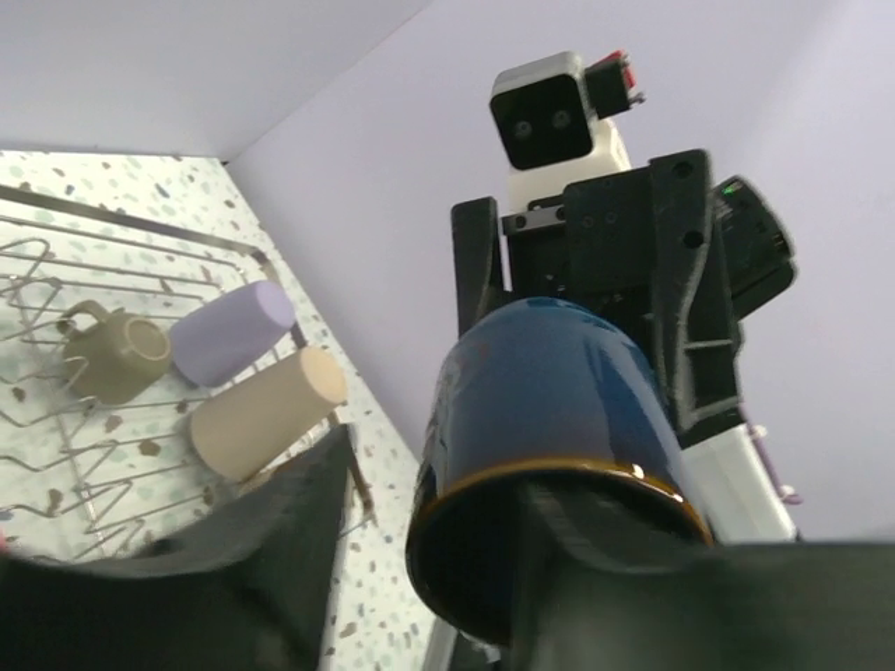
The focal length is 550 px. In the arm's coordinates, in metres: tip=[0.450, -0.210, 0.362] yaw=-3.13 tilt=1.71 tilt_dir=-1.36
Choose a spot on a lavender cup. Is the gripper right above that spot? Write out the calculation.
Lavender cup: at (231, 332)
Spot straight below the gripper: (426, 429)
Error right in the image ~ 0.030 m (measured parallel to the ground, though from here the point appears left of the landing spot)
Error up in the image ~ 0.313 m
Image right, in the arm's axes = (cos(yaw), sin(yaw)) = (cos(-3.13), sin(-3.13)) = (-1.000, -0.012)
Image up, in the arm's axes = (-sin(yaw), cos(yaw)) = (0.012, -1.000)
Move = error right * image right + error up * image up = 0.030 * (-1.000, -0.012) + 0.313 * (0.012, -1.000) = (-0.026, -0.313) m
Goal = tip + move = (0.450, -0.210) + (-0.026, -0.313) = (0.424, -0.523) m
Length of the move = sqrt((-0.026)**2 + (-0.313)**2) = 0.314 m
Lined up (within 0.02 m)? 0.314 >= 0.02, so no
